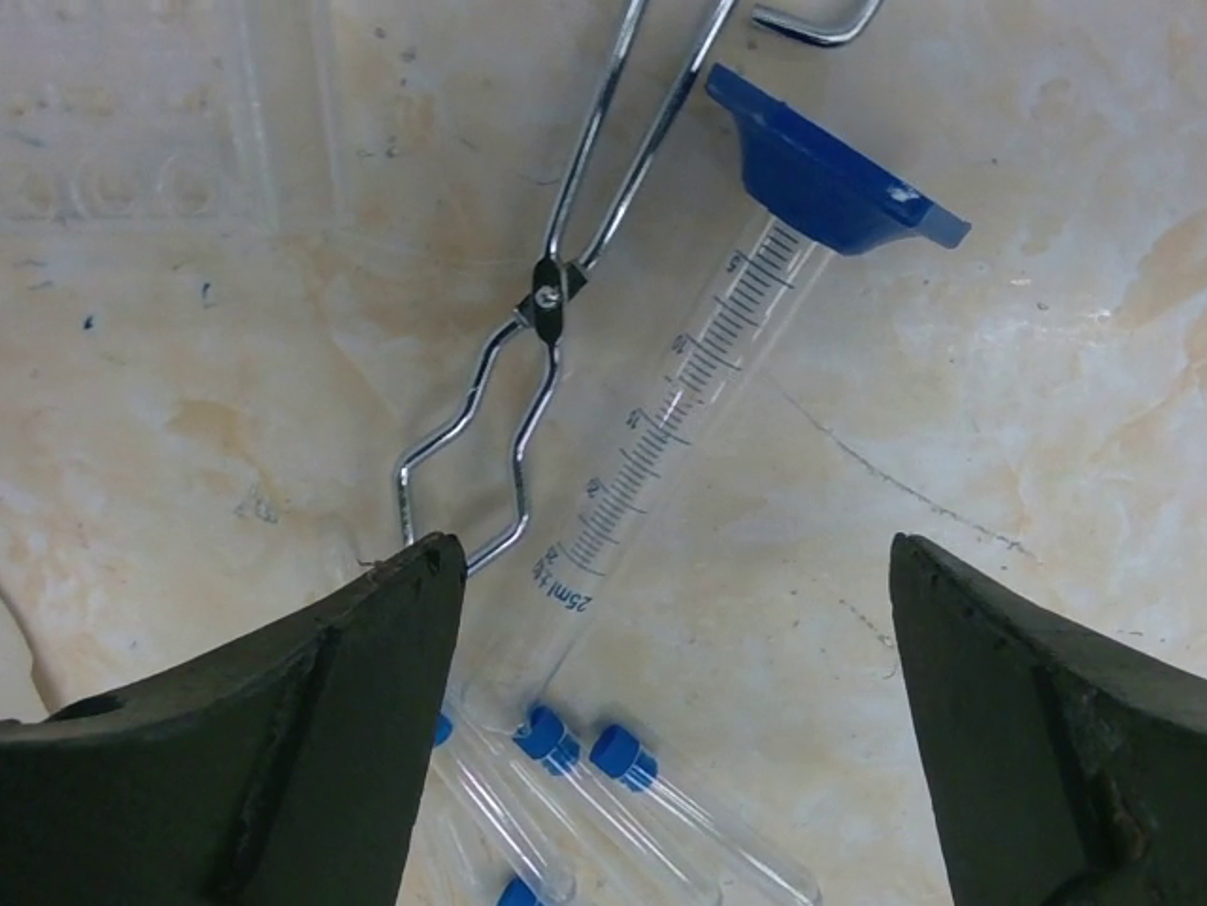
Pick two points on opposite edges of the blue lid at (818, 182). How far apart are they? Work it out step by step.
Real size ≈ 1.8 cm
Edge pixels: (791, 225), (844, 143)
Size in the image = √((844 - 791)² + (225 - 143)²) = 98 px
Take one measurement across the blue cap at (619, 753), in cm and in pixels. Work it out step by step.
Real size ≈ 2.0 cm
Edge pixels: (598, 736), (652, 780)
Size in the image = √((652 - 598)² + (780 - 736)²) = 70 px
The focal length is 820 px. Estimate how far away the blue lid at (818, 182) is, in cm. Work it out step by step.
Distance = focal length · real size / size in the image = 820 · 1.8 / 98 = 15.1 cm
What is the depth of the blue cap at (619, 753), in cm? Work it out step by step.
Distance = focal length · real size / size in the image = 820 · 2.0 / 70 = 23.4 cm
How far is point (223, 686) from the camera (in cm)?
7.9
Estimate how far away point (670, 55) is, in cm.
17.6
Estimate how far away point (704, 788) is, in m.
0.237
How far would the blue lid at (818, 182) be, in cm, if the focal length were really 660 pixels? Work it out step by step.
Distance = focal length · real size / size in the image = 660 · 1.8 / 98 = 12.1 cm
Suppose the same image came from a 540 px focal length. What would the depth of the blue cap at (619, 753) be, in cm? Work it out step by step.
Distance = focal length · real size / size in the image = 540 · 2.0 / 70 = 15.4 cm
